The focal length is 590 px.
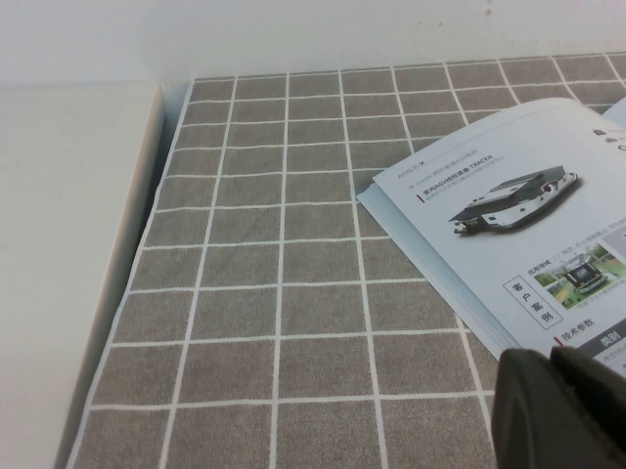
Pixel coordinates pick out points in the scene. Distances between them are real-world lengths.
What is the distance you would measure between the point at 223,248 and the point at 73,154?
18.7cm

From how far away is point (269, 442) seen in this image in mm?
269

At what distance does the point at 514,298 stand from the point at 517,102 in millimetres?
260

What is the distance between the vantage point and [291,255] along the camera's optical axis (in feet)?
1.197

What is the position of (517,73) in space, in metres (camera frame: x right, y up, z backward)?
(0.194, 0.157, -0.552)

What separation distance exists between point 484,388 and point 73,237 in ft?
0.892

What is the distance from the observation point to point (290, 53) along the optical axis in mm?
582

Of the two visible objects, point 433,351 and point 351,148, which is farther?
point 351,148

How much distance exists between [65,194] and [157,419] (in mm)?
220

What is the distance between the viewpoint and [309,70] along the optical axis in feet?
1.939

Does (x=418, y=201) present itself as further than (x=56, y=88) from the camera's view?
No

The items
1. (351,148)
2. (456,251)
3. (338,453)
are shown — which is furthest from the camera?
(351,148)

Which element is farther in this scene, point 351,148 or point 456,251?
point 351,148

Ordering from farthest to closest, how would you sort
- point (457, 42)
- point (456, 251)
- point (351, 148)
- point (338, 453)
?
point (457, 42) > point (351, 148) > point (456, 251) > point (338, 453)

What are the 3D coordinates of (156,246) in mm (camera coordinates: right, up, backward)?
(-98, -3, -379)

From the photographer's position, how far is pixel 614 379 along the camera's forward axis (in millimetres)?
95

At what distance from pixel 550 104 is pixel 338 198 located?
0.536 feet

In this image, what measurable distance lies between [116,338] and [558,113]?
320 mm

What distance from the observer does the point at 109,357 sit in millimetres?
310

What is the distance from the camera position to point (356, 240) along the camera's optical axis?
0.372m

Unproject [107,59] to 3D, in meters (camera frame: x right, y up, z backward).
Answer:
(-0.197, 0.179, -0.581)

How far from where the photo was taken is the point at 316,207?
0.403m

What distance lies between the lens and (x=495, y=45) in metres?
0.583
